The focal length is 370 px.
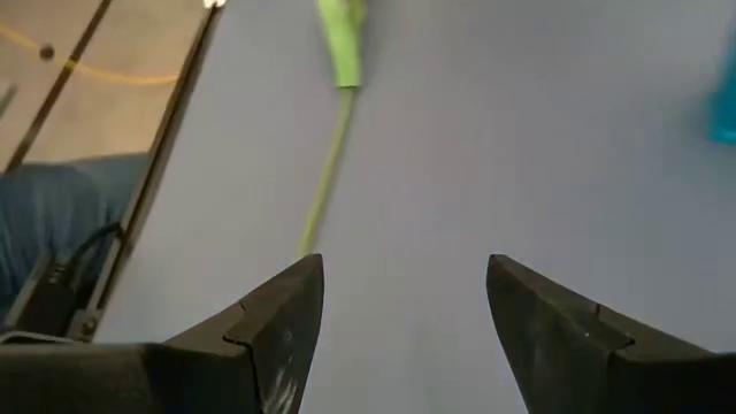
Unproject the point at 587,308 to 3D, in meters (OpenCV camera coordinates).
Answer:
(0.041, 0.019, 0.071)

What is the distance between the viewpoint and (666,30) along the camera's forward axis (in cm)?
23.3

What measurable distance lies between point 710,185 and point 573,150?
6.5 centimetres

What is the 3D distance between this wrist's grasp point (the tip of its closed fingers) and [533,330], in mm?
39

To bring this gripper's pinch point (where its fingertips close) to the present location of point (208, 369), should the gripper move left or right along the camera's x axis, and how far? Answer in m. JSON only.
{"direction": "left", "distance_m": 0.031}

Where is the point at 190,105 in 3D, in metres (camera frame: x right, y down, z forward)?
(-0.142, -0.080, 0.285)

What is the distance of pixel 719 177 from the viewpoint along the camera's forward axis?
0.185 metres

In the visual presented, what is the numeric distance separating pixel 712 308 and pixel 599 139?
97 mm

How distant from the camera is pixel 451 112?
0.237 metres

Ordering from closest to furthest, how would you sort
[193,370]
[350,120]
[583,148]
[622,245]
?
[193,370] → [622,245] → [583,148] → [350,120]

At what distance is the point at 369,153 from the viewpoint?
0.768ft

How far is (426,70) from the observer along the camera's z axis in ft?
0.842

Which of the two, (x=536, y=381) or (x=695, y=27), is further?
(x=695, y=27)

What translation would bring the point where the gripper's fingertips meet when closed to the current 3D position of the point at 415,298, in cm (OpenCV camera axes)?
(1.1, 2.7, 7.9)

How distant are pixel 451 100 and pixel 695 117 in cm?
13.4

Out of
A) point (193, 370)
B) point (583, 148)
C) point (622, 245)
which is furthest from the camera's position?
point (583, 148)

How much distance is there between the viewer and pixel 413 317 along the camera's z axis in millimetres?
184

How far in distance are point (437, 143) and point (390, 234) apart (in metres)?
0.066

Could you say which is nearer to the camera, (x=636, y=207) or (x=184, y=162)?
(x=636, y=207)

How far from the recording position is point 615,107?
0.706 feet

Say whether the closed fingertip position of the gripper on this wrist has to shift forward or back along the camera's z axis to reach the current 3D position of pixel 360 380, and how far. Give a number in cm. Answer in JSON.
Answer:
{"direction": "forward", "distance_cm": 6.6}

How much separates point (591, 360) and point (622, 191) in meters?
0.164

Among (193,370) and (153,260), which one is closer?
(193,370)

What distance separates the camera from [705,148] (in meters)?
0.193

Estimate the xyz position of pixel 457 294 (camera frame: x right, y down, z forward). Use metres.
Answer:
(0.042, 0.043, 0.185)

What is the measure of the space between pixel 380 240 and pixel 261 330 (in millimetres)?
145

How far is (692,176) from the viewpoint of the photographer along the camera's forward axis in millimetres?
188
